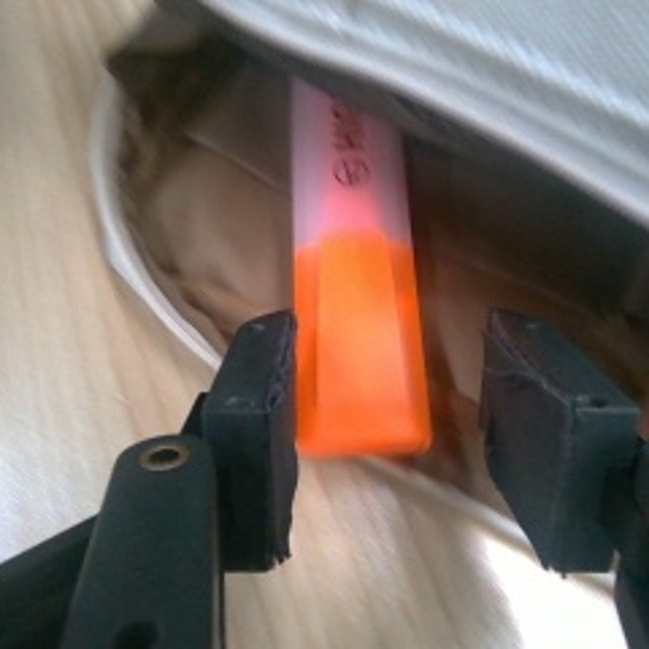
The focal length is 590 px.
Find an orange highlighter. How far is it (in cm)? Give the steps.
Pixel: (363, 385)
Endpoints: (294, 269), (411, 266)
Span in pixels = √((411 − 294)² + (269 − 266)²) = 117 px
True span ≈ 2.0 cm
Distance = focal length × true span / span in pixels = 590 × 2.0 / 117 = 10.1 cm
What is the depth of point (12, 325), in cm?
13.0
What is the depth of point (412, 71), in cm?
8.3
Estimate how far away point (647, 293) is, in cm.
13.3
